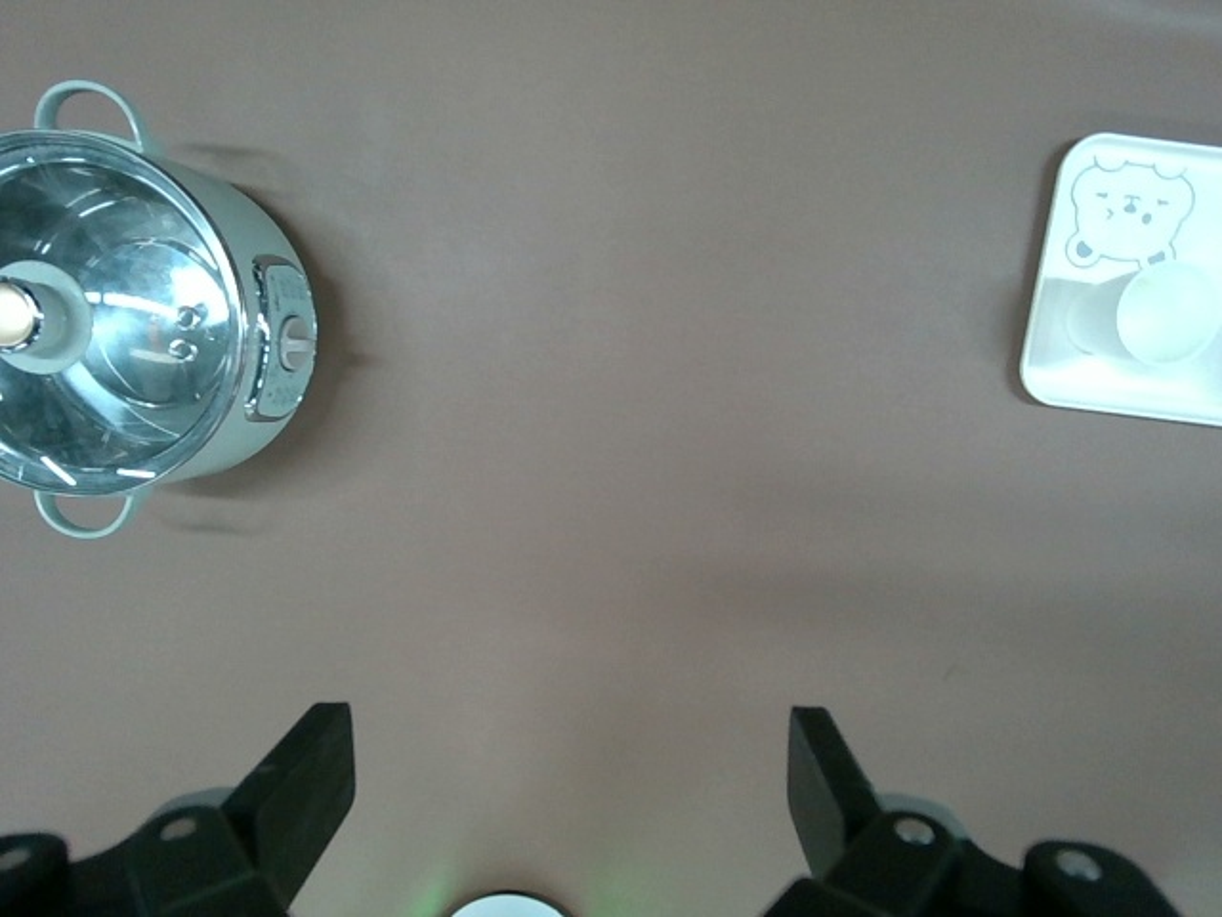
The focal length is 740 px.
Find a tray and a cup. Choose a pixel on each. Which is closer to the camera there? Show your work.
Tray: at (1070, 373), depth ≈ 62.2 cm
Cup: at (1169, 316), depth ≈ 53.3 cm
Depths: 53.3 < 62.2
Answer: cup
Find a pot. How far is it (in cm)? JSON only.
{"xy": [136, 335], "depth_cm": 57.5}
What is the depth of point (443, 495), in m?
0.648
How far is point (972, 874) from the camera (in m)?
0.100
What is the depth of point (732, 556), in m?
0.655
